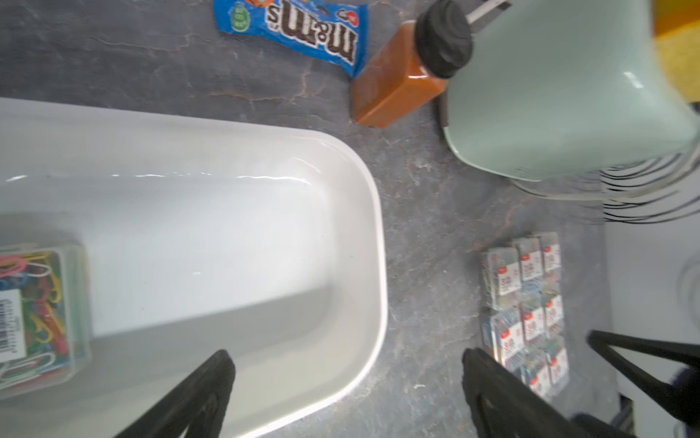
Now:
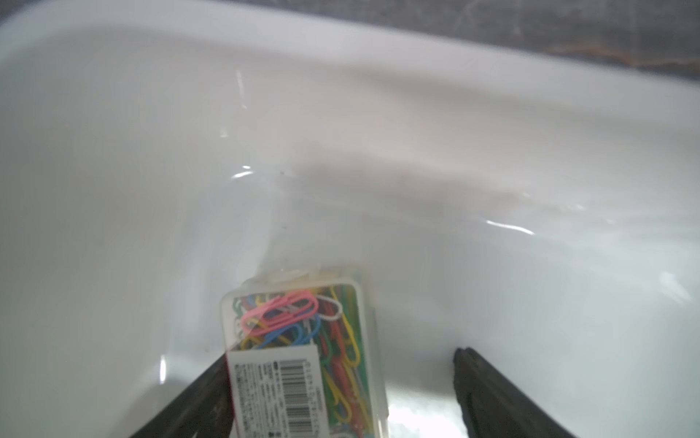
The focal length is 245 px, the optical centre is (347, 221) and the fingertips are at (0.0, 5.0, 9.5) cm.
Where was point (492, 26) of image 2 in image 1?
[173, 82]
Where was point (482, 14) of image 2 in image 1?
[166, 75]
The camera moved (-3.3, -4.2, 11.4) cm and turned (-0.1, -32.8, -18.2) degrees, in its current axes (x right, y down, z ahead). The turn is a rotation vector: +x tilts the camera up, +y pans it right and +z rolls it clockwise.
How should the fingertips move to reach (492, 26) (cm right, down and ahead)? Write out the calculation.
In image 1: (173, 82)
Lens distortion: small
With the camera's turn undone = (173, 82) rotated by (0.1, 32.8, 18.2) degrees = (376, 82)
Parallax in x = 376 - 492 = -116 px
Pixels from centre = 376 - 347 = 29 px
Depth = (focal length · move right - pixels from centre · move ahead) / parallax = (245 · (-3.3) - 29 · 11.4) / (-116) = (-808.5 - 330.6) / (-116) = -1139.1 / (-116) = 9.8 cm
Right of the camera ≈ 5.8 cm
Down from the camera ≈ -7.4 cm
From the fingertips = (right, down, depth) - fingertips = (5.8, -7.4, 9.8) - (0.0, 5.0, 9.5) = (5.8, -12.4, 0.3) cm
Would the fingertips close on that exact spot? no
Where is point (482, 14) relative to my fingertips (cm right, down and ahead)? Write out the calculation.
In image 1: (166, 75)
Lens distortion: small
With the camera's turn undone = (166, 75) rotated by (0.1, 32.8, 18.2) degrees = (372, 76)
Parallax in x = 372 - 482 = -110 px
Pixels from centre = 372 - 347 = 25 px
Depth = (focal length · move right - pixels from centre · move ahead) / parallax = (245 · (-3.3) - 25 · 11.4) / (-110) = (-808.5 - 285) / (-110) = -1093.5 / (-110) = 9.9 cm
Right of the camera ≈ 5.5 cm
Down from the camera ≈ -7.9 cm
From the fingertips = (right, down, depth) - fingertips = (5.5, -7.9, 9.9) - (0.0, 5.0, 9.5) = (5.5, -12.9, 0.4) cm
Would the fingertips close on that exact spot? no
